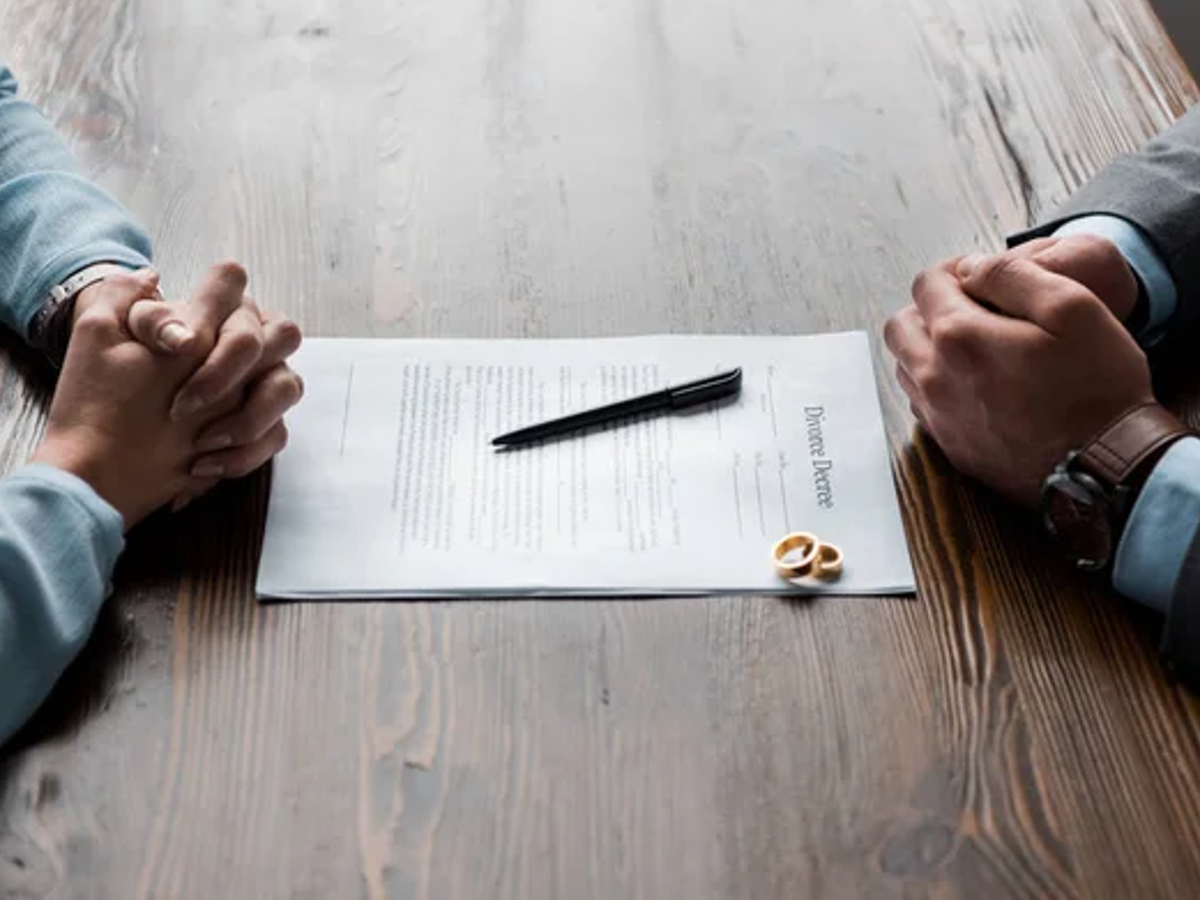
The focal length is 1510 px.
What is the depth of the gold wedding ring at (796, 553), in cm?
87.9
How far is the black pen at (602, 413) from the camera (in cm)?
97.4
